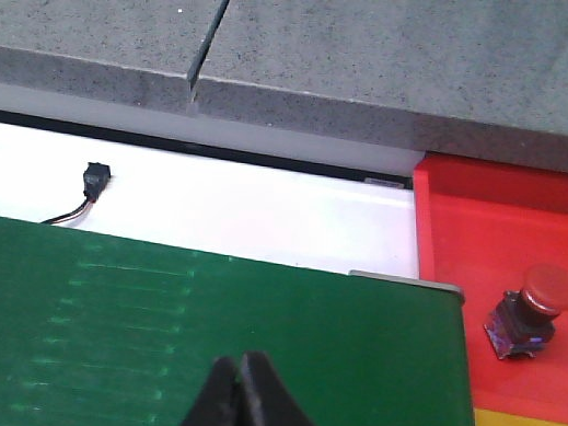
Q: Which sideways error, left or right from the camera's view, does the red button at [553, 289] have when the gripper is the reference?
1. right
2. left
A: 1.
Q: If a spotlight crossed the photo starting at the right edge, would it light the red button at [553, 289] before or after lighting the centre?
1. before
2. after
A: 1.
